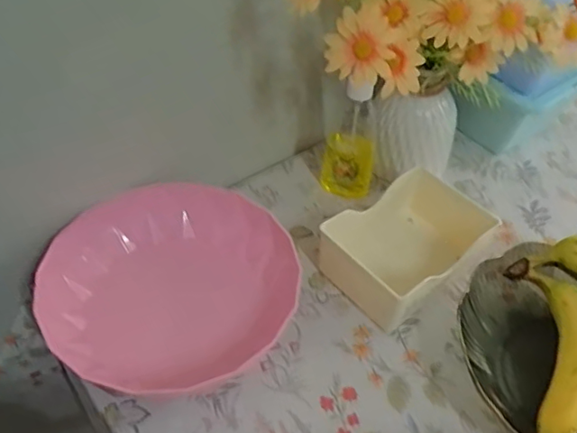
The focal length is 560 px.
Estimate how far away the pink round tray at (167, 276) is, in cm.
54.7
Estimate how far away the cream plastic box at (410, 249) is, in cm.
59.8
